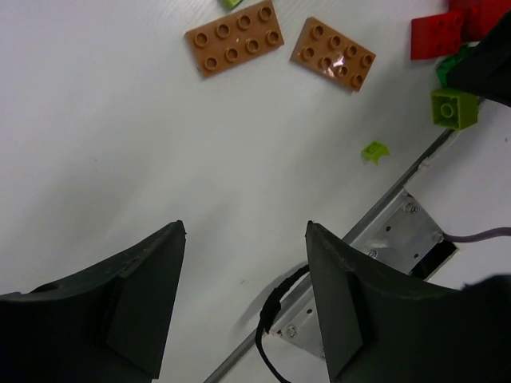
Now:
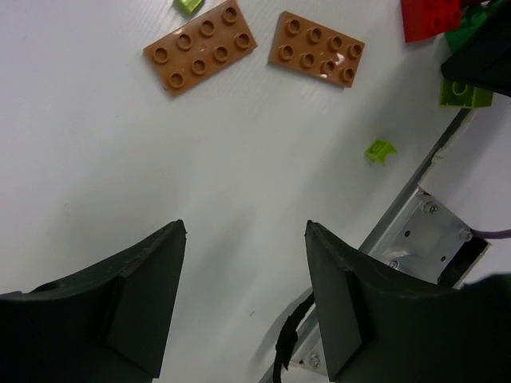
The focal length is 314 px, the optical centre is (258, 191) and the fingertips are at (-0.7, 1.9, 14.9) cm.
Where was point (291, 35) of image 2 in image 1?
[314, 39]
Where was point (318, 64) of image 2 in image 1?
[333, 67]
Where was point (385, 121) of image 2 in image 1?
[383, 126]
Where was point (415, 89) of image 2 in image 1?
[412, 102]
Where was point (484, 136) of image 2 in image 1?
[465, 153]
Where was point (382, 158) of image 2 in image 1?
[376, 158]
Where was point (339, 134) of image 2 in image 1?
[342, 132]
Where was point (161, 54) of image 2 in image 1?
[201, 39]
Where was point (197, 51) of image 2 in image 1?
[233, 41]
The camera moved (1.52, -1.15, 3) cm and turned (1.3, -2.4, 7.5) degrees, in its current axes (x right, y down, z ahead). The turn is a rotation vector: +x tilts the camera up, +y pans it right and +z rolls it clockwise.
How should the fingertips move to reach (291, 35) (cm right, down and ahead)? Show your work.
Same point in image 1: (314, 39)
Lens distortion: small
Without the rotation = (314, 39) rotated by (-1.3, 2.4, -7.5) degrees = (307, 40)
Parallax in x = 307 - 291 = 16 px
Pixels from centre = 307 - 258 = 49 px
Depth = (focal length * move right - pixels from centre * move ahead) / parallax = (314 * 1.52 - 49 * 3) / 16 = (477.28 - 147) / 16 = 330.28 / 16 = 20.6 cm
Right of the camera ~ 2.2 cm
Down from the camera ~ -10.4 cm
From the fingertips = (right, down, depth) - fingertips = (2.2, -10.4, 20.6) - (-0.7, 1.9, 14.9) = (2.9, -12.3, 5.7) cm
Would closing now pinch that exact spot? no
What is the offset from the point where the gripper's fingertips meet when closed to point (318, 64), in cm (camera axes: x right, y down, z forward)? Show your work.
Same point in image 1: (333, 67)
Lens distortion: small
Without the rotation = (333, 67) rotated by (-1.3, 2.4, -7.5) degrees = (330, 64)
Parallax in x = 330 - 318 = 12 px
Pixels from centre = 330 - 258 = 72 px
Depth = (focal length * move right - pixels from centre * move ahead) / parallax = (314 * 1.52 - 72 * 3) / 12 = (477.28 - 216) / 12 = 261.28 / 12 = 21.8 cm
Right of the camera = (x - centre x) * depth / focal length = (318 - 258) * 21.8 / 314 = 4.2 cm
Down from the camera = (y - centre y) * depth / focal length = (64 - 191) * 21.8 / 314 = -8.8 cm
From the fingertips = (right, down, depth) - fingertips = (4.2, -8.8, 21.8) - (-0.7, 1.9, 14.9) = (4.9, -10.7, 6.9) cm
Would closing now pinch that exact spot? no
